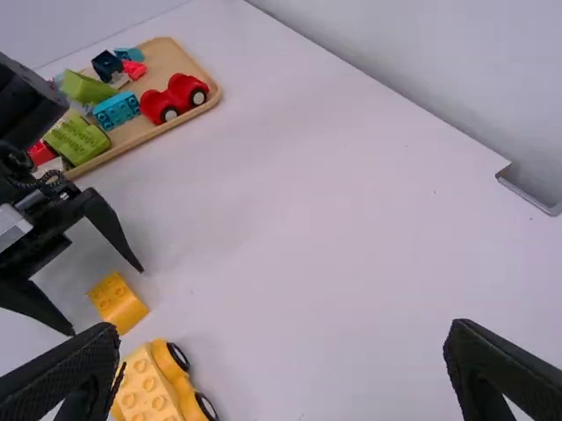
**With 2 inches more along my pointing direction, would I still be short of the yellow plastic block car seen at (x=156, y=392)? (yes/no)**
yes

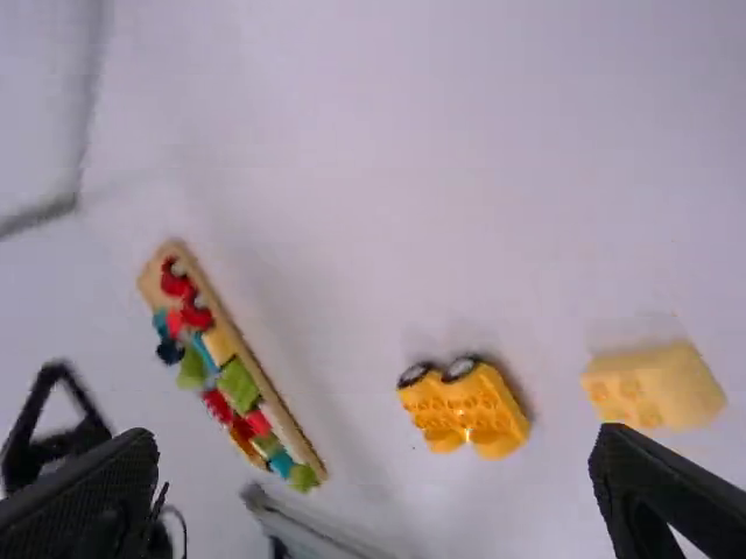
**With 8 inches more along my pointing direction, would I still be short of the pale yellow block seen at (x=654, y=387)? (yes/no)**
no

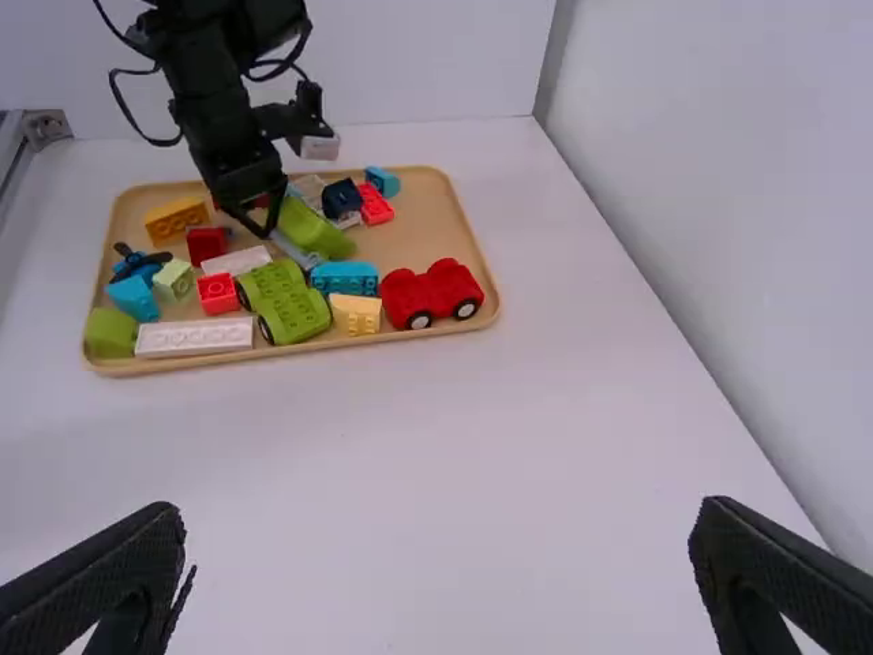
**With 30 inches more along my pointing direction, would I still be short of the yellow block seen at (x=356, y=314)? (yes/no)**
no

